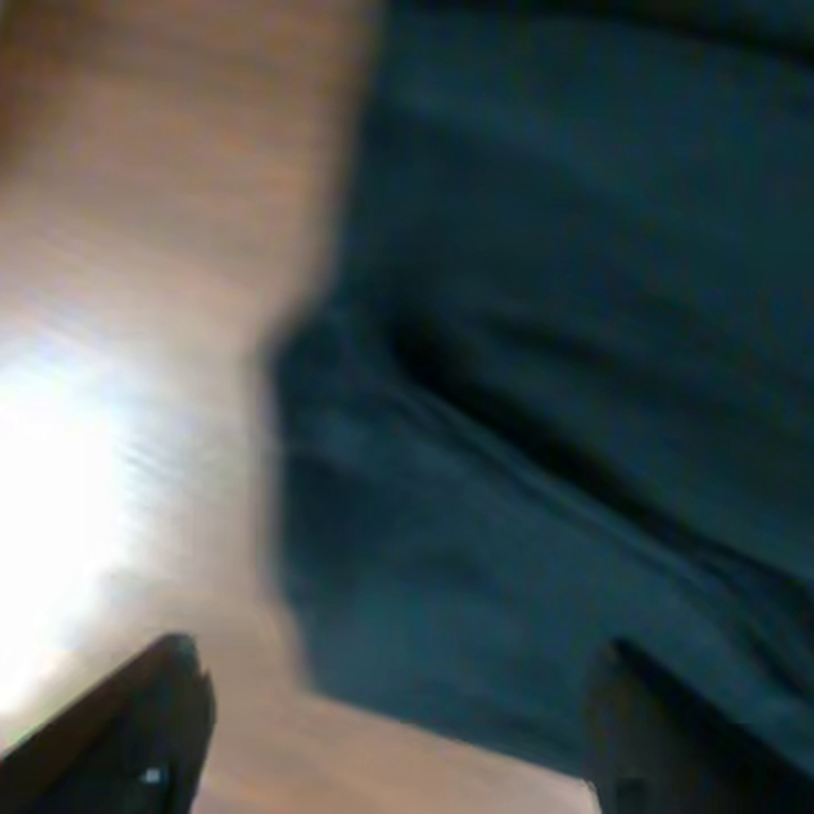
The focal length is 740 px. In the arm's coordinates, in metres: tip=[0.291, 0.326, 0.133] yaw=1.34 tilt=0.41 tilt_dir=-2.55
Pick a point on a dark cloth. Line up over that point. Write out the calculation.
Dark cloth: pixel (699, 369)
Going straight down, the gripper lands at: (533, 452)
Gap right in the picture ≈ 0.047 m
Gap up in the picture ≈ 0.028 m
Picture right, in the arm's axes = (cos(yaw), sin(yaw)) = (cos(1.34), sin(1.34)) = (0.229, 0.973)
Picture up, in the arm's axes = (-sin(yaw), cos(yaw)) = (-0.973, 0.229)
Move = gap right * picture right + gap up * picture up = 0.047 * (0.229, 0.973) + 0.028 * (-0.973, 0.229) = (-0.016, 0.052) m
New position = tip + move = (0.291, 0.326) + (-0.016, 0.052) = (0.275, 0.378) m
Distance to move = sqrt((-0.016)^2 + 0.052^2) = 0.054 m
Lined up already (within 0.02 m)? 0.054 >= 0.02, so no
